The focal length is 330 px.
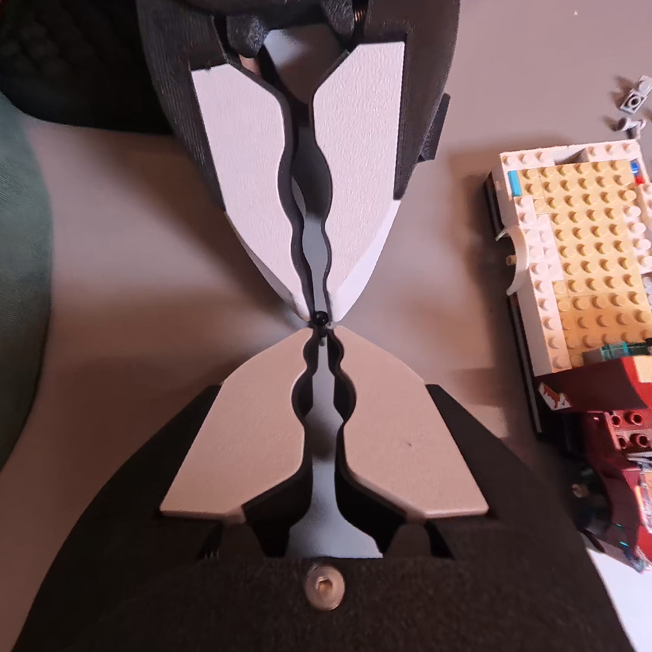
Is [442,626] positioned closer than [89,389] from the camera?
Yes

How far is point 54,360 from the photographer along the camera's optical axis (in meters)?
0.167

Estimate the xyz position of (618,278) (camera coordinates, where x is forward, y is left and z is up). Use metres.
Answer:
(0.146, -0.125, 0.019)

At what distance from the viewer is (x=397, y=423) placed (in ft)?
0.266

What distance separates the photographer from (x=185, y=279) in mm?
177

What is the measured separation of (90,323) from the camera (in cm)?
17.2

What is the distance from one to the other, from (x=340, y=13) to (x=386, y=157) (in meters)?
0.037

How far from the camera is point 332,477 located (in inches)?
5.78

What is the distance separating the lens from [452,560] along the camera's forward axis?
0.053 meters

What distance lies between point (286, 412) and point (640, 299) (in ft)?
0.518

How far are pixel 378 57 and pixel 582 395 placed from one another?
0.427 ft

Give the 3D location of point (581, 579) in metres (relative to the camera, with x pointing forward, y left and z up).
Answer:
(0.051, -0.041, -0.041)

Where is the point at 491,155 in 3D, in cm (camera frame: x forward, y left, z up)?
(19.0, -8.9, 9.0)

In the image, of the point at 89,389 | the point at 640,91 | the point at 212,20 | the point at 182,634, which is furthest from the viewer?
the point at 640,91

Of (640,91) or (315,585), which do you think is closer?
(315,585)

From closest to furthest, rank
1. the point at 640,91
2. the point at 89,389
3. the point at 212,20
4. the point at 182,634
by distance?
1. the point at 182,634
2. the point at 212,20
3. the point at 89,389
4. the point at 640,91

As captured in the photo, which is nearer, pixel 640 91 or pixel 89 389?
pixel 89 389

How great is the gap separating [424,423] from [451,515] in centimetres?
2.4

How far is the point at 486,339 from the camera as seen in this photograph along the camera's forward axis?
0.532 ft

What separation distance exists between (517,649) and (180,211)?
0.683ft

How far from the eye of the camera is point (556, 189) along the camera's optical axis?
15.9 centimetres

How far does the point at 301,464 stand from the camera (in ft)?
0.229

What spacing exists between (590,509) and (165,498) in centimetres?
15.8
